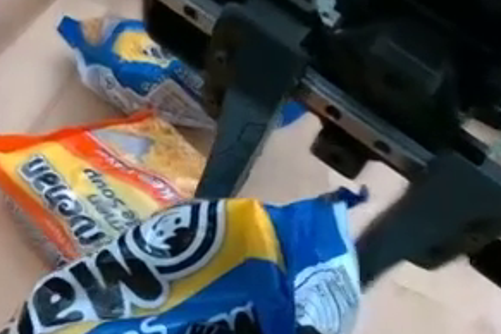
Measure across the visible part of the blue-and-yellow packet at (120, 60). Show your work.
Physical span ~ 10.4 cm
Edges: (74, 19), (197, 127)
Span in pixels = sqrt((197 - 74)**2 + (127 - 19)**2) = 164 px
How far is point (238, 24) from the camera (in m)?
0.161
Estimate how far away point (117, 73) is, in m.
0.290
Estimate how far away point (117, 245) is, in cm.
11.7
